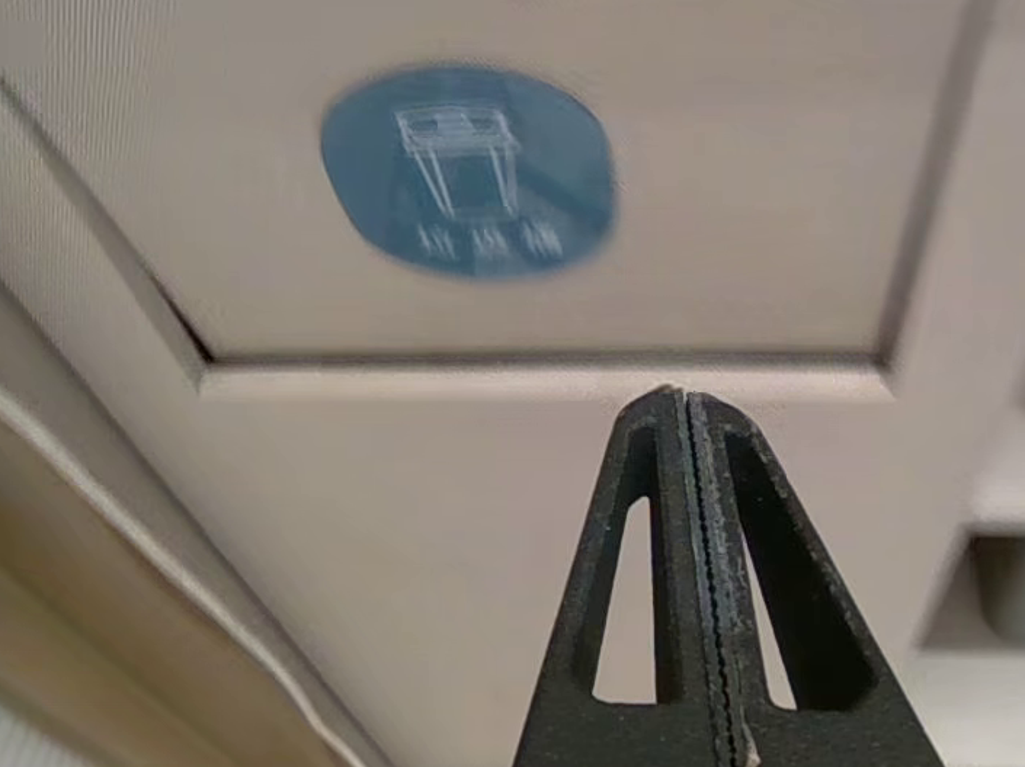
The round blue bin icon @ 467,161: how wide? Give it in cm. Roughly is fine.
Around 10 centimetres, I'd say.
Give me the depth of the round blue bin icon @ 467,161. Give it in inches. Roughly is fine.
That's 13 inches.
